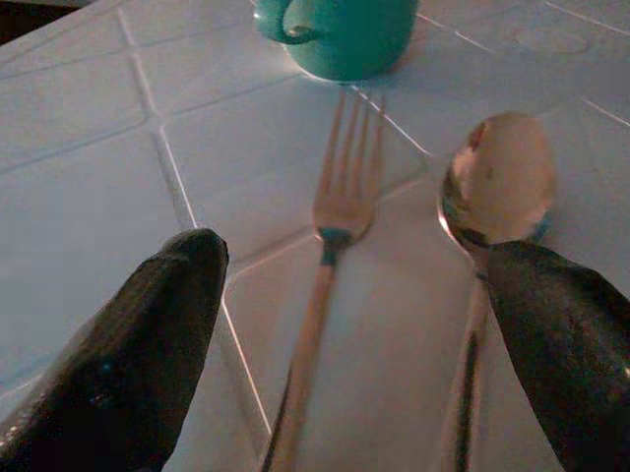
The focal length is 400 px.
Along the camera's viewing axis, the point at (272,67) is 23.7 centimeters out.
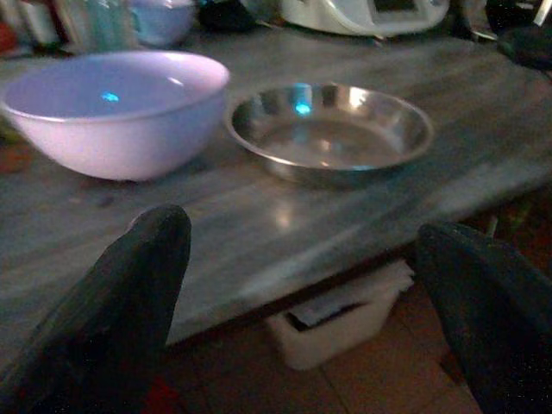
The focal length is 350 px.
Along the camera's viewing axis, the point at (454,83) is 41.8 centimeters out.
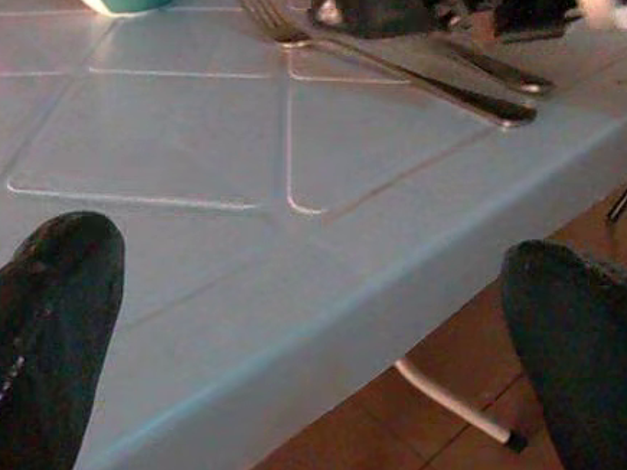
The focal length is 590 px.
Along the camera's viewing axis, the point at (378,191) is 20.4 centimeters out.
